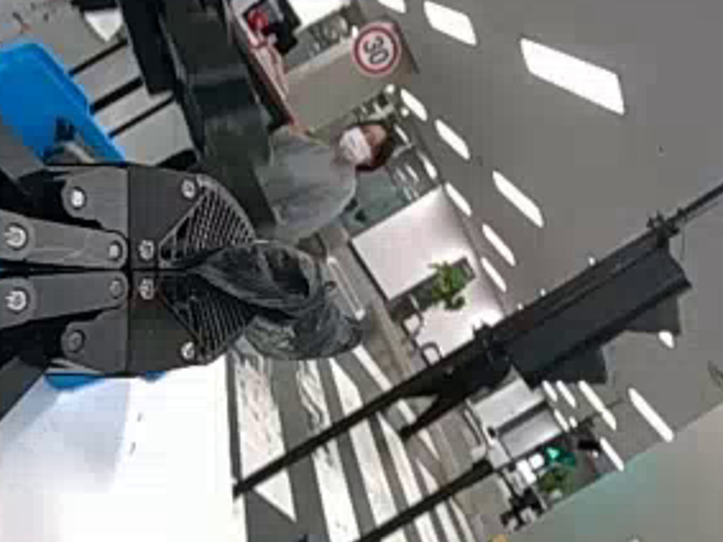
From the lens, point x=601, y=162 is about 4.20 m away.
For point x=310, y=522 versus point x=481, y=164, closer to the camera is point x=310, y=522.
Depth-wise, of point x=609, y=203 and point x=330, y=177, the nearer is point x=330, y=177.
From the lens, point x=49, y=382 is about 0.45 m away.
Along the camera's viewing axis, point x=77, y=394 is 0.48 m out.
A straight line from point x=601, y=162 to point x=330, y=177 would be 2.86 m long.
